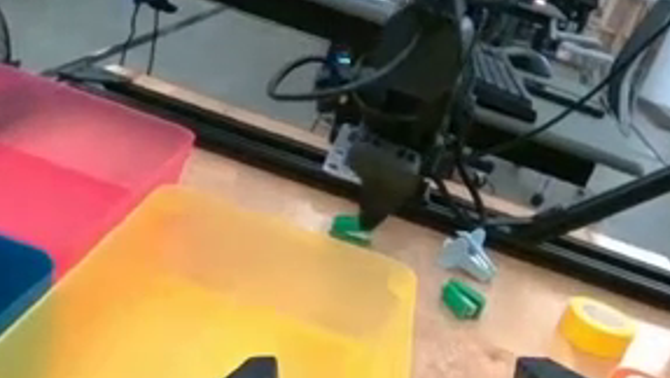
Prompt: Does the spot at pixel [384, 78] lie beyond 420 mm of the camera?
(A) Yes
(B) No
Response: A

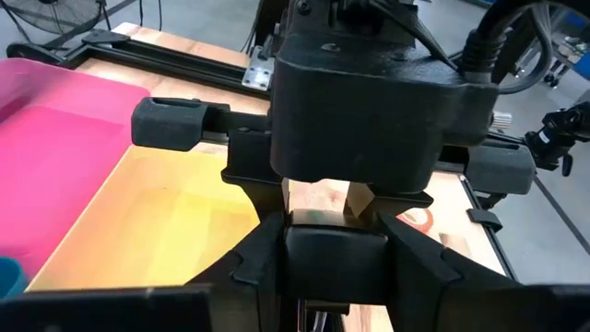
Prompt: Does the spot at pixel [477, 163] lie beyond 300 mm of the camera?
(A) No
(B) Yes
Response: A

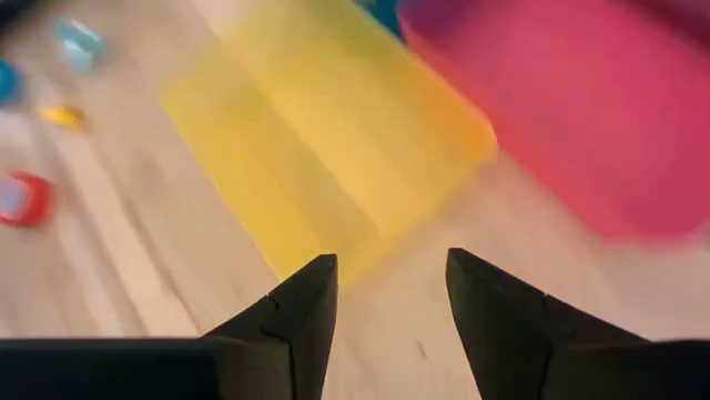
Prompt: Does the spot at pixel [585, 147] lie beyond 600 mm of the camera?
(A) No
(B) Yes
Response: A

